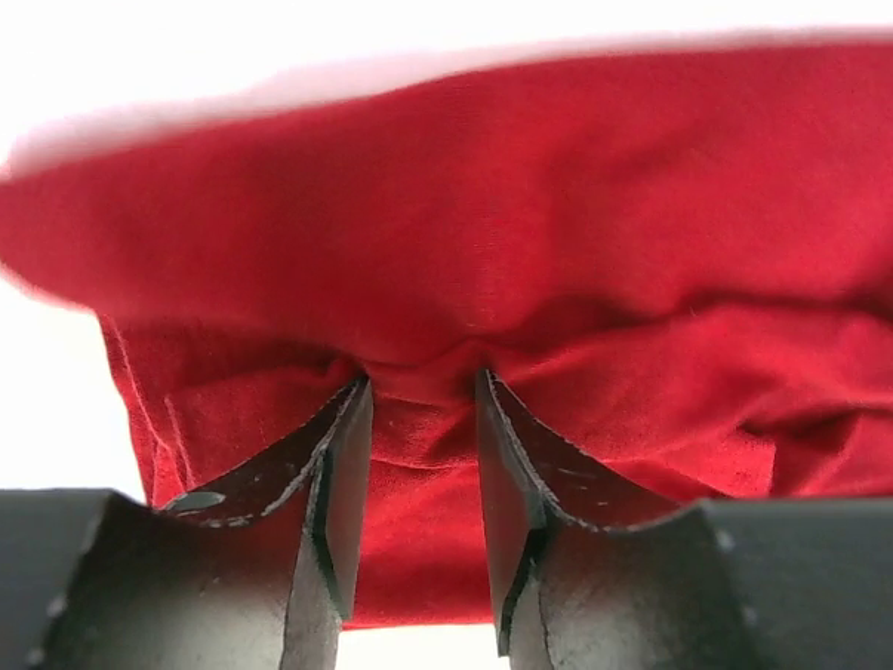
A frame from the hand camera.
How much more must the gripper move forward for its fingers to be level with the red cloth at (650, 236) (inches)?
1.0 inches
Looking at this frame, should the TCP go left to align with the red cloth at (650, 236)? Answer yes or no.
no
